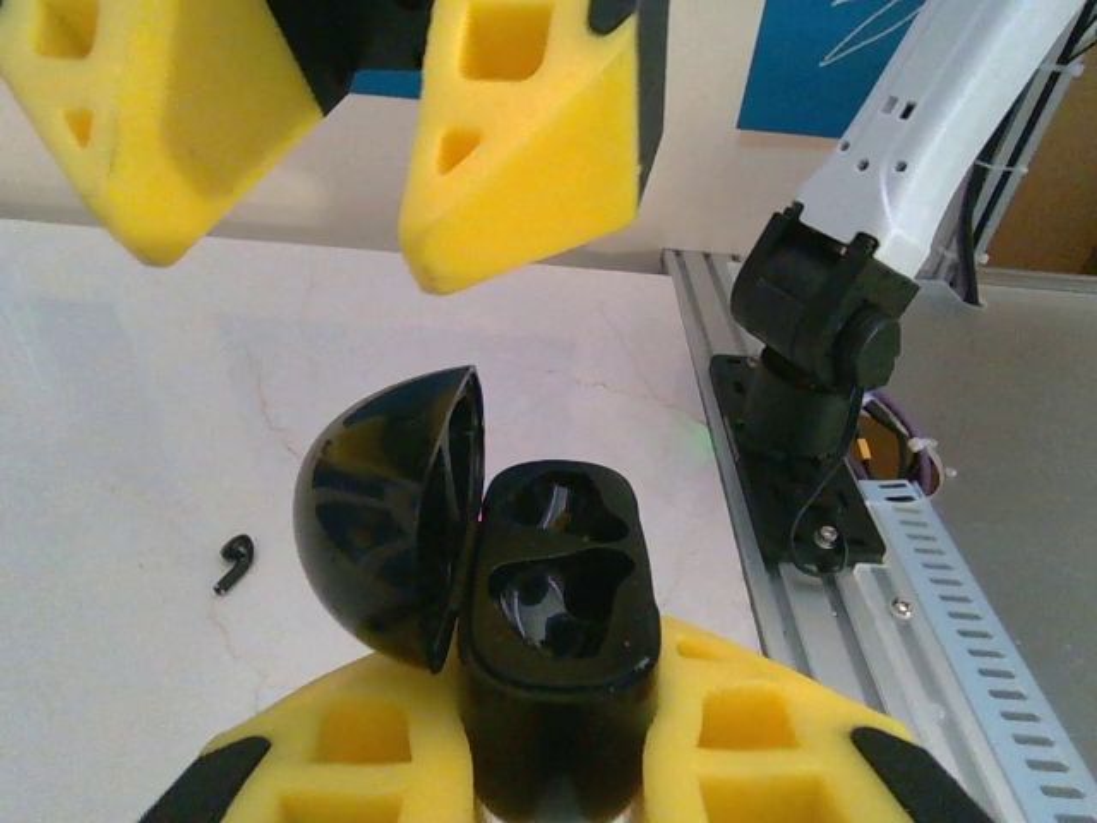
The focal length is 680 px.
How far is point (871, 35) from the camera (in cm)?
57.5
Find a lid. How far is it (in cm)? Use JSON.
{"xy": [386, 515], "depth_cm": 6.4}
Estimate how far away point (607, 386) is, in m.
0.493
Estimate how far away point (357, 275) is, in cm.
60.0
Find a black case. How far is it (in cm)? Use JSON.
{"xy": [556, 600], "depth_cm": 7.7}
